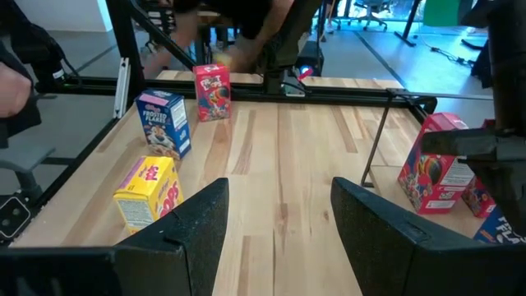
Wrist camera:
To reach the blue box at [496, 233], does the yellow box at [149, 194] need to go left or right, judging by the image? Right.
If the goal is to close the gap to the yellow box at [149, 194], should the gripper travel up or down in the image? Down.
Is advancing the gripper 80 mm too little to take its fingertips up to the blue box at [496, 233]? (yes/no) Yes.
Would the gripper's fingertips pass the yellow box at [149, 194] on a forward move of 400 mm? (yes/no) Yes.
